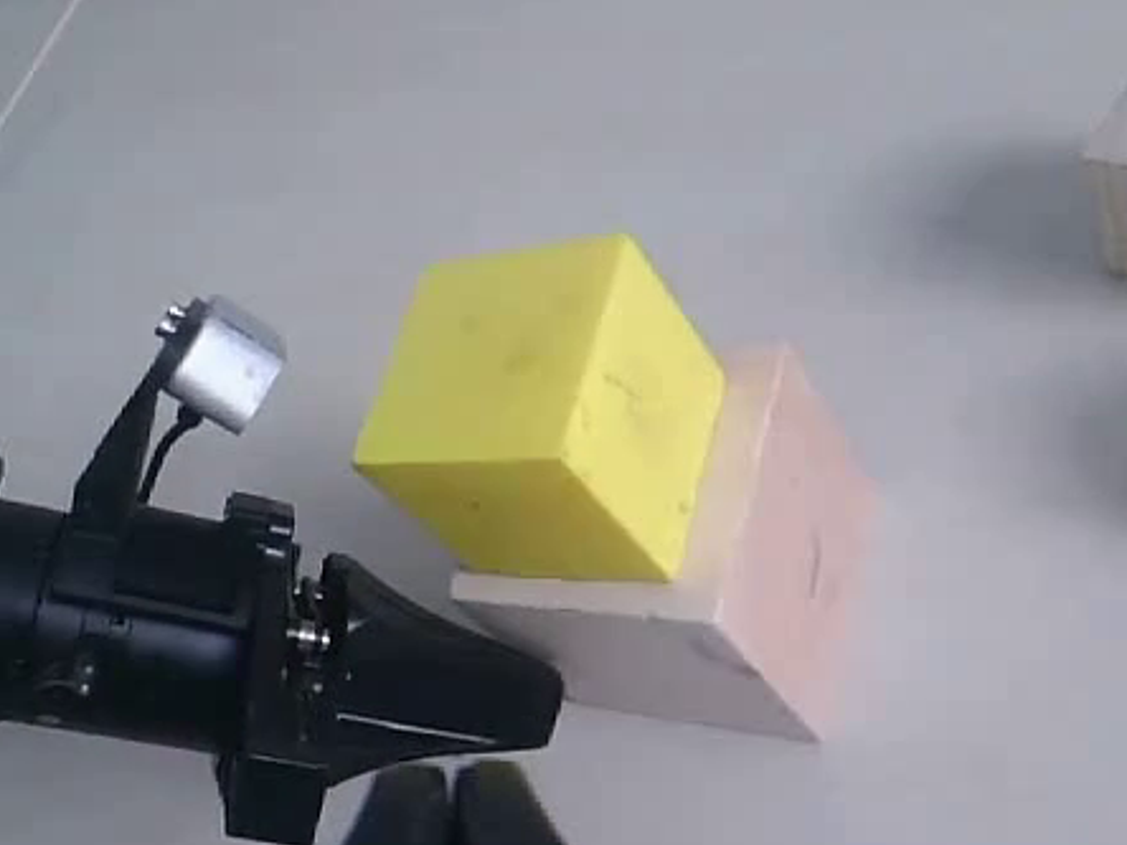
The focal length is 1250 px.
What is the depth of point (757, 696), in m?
0.341
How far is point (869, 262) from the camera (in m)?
0.427
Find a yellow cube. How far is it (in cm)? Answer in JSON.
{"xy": [549, 404], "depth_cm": 27.9}
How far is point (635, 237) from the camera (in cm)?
49.5
